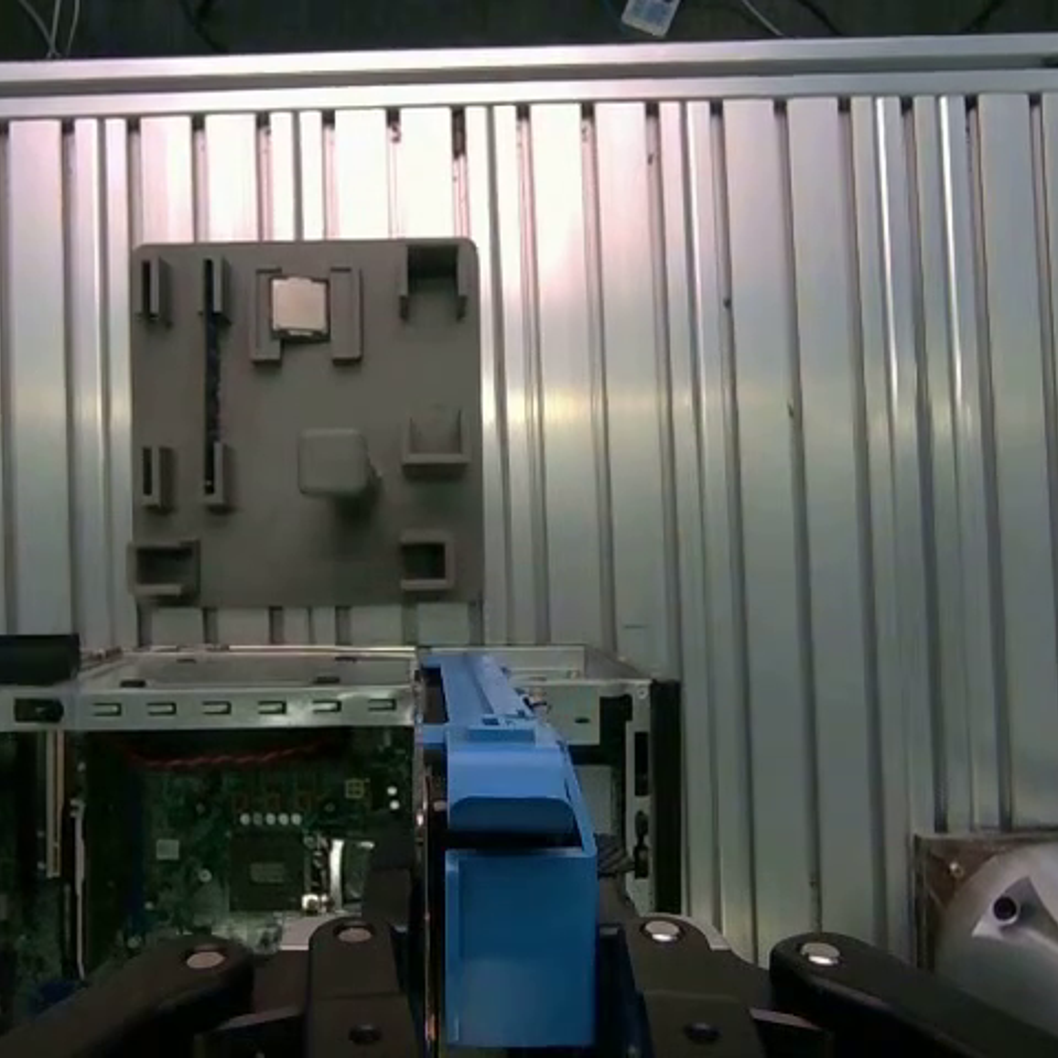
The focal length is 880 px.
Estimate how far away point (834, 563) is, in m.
0.53
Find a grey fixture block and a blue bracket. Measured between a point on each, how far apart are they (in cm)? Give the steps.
Grey fixture block: at (305, 386), depth ≈ 52.0 cm
Blue bracket: at (521, 858), depth ≈ 12.1 cm
Gap in the image plane ≈ 16.2 cm
Depth gap = 52.0 - 12.1 = 39.9 cm
Total distance = √(gap in the image plane² + depth gap²) = √(16.2² + 39.9²) = 43.1 cm
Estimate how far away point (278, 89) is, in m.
0.54
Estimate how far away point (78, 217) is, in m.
0.53
